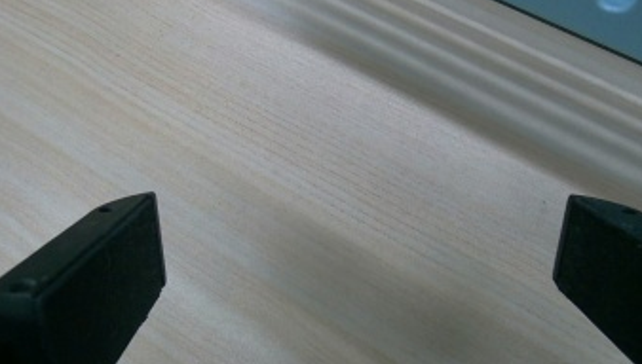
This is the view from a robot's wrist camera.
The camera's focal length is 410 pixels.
Operator: closest to cam between the basket wall located at (x=624, y=3) and point (x=46, y=86)?
Robot: basket wall located at (x=624, y=3)
Operator: Which of these two is further from the camera: point (x=55, y=12), point (x=542, y=123)?
Robot: point (x=55, y=12)
Operator: Kindly provide the distance between point (x=6, y=10) and the basket wall located at (x=624, y=3). [cm] Leave out the unit.
Robot: 21.8
Operator: Is point (x=6, y=10) farther from the camera than point (x=266, y=289), or is it the other way around?
Robot: point (x=6, y=10)
Operator: please estimate depth for point (x=255, y=133)
[cm] Leave out the unit.
Robot: 14.2
Operator: distance from point (x=542, y=123) to point (x=55, y=12)? [cm] Leave out the unit.
Robot: 18.5
